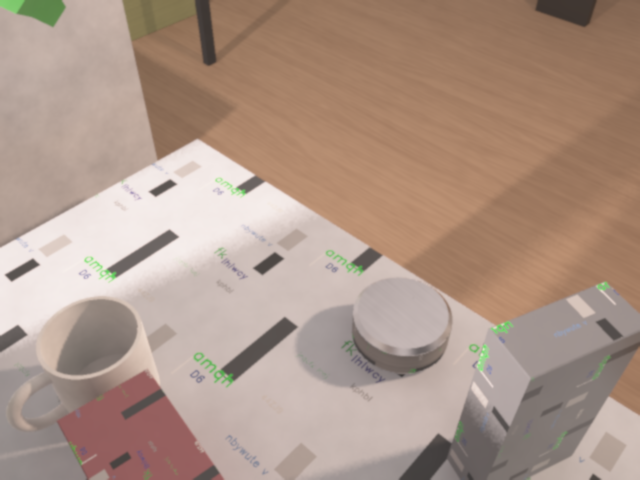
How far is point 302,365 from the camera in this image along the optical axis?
536 millimetres

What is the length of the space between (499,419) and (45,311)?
41.3 cm

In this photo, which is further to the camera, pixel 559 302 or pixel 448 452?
pixel 448 452

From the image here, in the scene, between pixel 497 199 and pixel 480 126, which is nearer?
pixel 497 199

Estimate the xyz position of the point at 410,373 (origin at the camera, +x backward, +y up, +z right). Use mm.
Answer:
(-526, -112, 76)

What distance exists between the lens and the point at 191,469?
15.27 inches

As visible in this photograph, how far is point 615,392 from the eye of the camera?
1.466 meters

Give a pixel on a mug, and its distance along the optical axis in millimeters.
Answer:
(84, 351), 519 millimeters

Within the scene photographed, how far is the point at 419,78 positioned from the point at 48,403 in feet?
7.182

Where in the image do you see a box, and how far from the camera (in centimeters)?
(543, 384), 35.1 centimeters

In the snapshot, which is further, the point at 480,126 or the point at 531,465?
the point at 480,126

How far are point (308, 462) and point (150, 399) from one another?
0.133 metres

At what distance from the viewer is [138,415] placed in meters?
0.414

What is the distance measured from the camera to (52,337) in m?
0.478

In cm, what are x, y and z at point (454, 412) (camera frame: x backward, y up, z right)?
(-50.5, -13.9, 10.8)

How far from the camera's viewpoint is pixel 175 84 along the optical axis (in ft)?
7.950

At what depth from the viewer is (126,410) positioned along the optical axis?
0.416m

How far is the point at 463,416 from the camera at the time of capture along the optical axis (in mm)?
428

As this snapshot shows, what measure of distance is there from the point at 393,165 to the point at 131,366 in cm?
169.2
